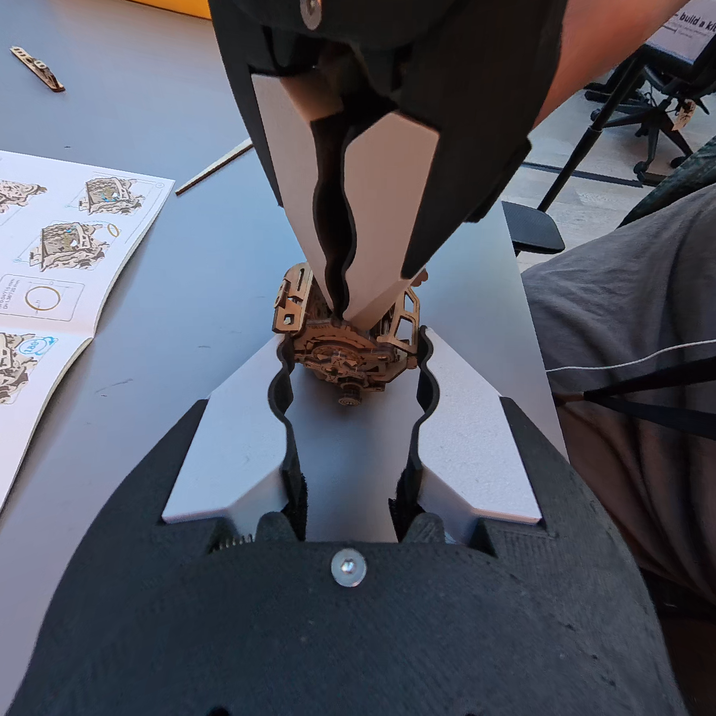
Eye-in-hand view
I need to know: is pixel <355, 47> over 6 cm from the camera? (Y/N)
Y

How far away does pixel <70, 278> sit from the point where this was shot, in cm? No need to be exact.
About 19 cm

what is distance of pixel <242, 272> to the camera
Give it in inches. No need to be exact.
About 9 in

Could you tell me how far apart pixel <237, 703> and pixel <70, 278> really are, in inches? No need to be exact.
About 10 in

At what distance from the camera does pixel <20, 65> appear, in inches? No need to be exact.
About 11 in

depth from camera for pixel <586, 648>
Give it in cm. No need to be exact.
About 4 cm

